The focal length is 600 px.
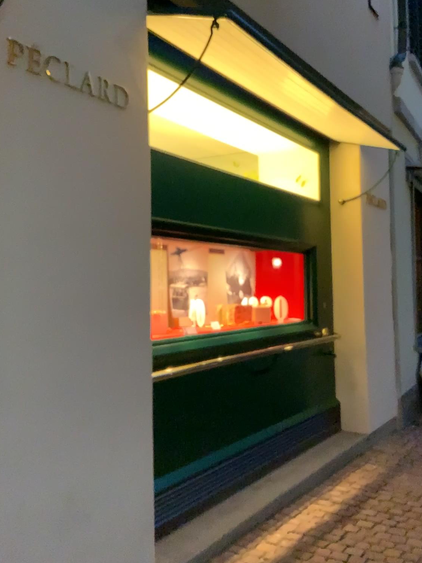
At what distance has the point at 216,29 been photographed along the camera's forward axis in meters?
3.03

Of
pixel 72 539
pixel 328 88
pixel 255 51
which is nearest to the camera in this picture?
pixel 72 539

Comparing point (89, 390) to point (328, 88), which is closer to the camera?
point (89, 390)

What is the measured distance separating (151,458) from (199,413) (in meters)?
0.91

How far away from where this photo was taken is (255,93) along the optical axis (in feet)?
13.3

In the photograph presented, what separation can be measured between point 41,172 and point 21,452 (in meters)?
1.05

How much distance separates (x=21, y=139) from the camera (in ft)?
7.43

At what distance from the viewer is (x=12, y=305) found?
7.31 ft

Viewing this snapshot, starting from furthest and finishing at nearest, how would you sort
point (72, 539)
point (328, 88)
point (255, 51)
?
point (328, 88) → point (255, 51) → point (72, 539)

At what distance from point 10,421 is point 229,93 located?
9.20 ft

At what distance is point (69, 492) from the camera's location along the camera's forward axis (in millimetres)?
2446

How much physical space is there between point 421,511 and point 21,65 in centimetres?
353

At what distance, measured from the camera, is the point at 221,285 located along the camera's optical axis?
191 inches

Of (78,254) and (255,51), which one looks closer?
(78,254)

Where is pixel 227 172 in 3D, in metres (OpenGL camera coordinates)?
(0.11, 0.75, -4.17)

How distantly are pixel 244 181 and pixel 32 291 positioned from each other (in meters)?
2.39

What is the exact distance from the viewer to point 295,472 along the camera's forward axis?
450 cm

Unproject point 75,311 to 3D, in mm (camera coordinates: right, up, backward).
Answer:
(-555, -121, -2497)

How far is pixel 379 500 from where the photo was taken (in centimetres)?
411

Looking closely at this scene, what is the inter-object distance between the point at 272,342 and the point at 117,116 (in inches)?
101

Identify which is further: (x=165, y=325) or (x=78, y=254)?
(x=165, y=325)

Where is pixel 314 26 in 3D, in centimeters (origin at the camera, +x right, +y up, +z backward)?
(81, 200, -464)

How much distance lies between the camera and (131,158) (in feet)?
9.23
